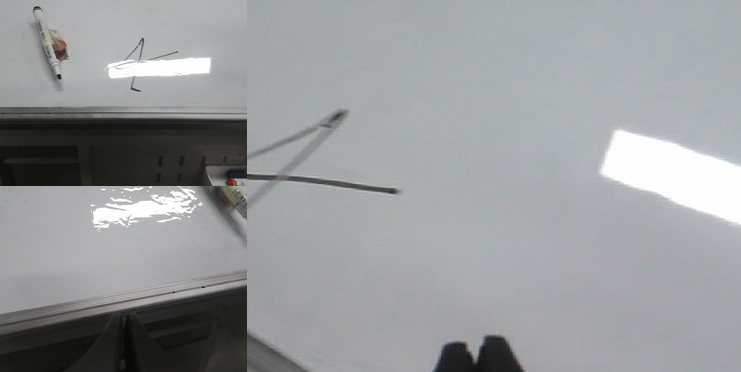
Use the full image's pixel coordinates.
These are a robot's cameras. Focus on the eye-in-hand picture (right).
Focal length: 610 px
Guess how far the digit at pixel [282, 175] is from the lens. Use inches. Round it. 13 inches
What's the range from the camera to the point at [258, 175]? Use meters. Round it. 0.33 meters
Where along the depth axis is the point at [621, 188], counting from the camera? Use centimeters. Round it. 30 centimeters
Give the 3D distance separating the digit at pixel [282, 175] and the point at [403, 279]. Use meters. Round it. 0.09 meters
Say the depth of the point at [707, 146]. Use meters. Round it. 0.30 meters
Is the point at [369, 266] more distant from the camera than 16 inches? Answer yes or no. No
